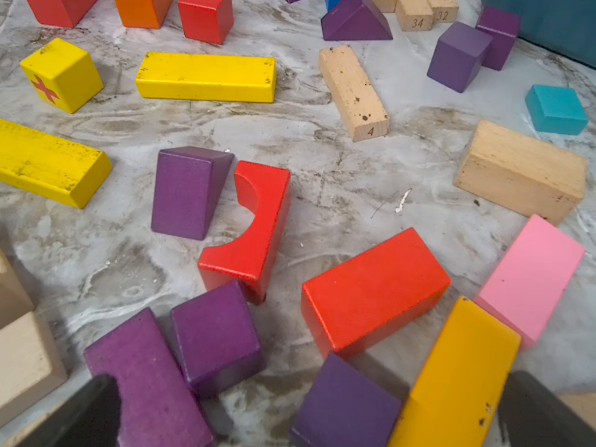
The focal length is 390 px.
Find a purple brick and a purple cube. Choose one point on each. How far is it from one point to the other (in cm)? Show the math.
Purple brick: at (190, 176), depth ~ 20.1 cm
Purple cube: at (462, 50), depth ~ 26.6 cm
Gap across the image ~ 18.2 cm
Depth gap = 26.6 - 20.1 = 6.5 cm
Distance = sqrt(gap across the image**2 + depth gap**2) = sqrt(18.2**2 + 6.5**2) = 19.3 cm
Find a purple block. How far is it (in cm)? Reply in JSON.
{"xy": [167, 440], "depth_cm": 14.1}
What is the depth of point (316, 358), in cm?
17.3
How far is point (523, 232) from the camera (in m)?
0.201
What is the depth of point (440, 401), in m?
0.152
